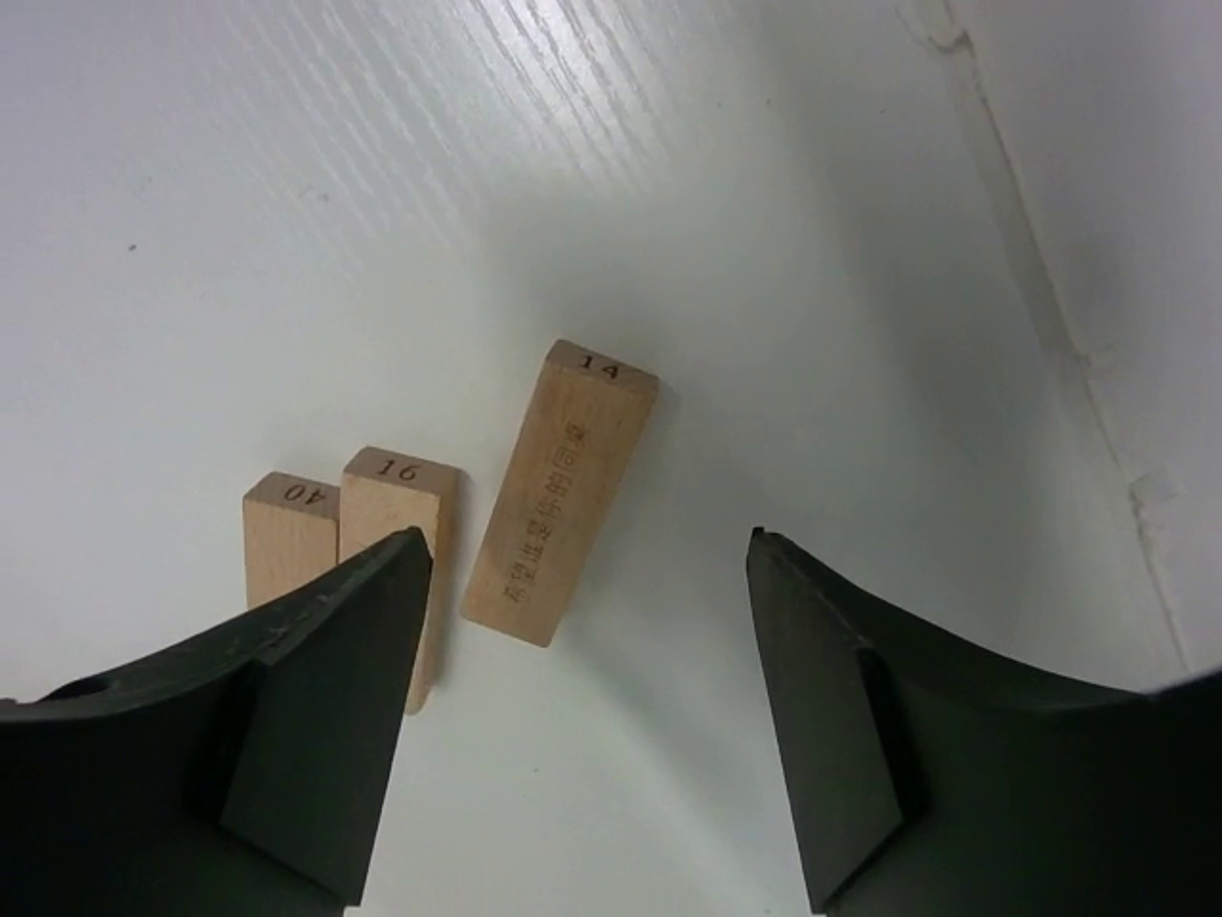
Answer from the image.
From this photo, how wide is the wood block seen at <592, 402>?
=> About 2.3 centimetres.
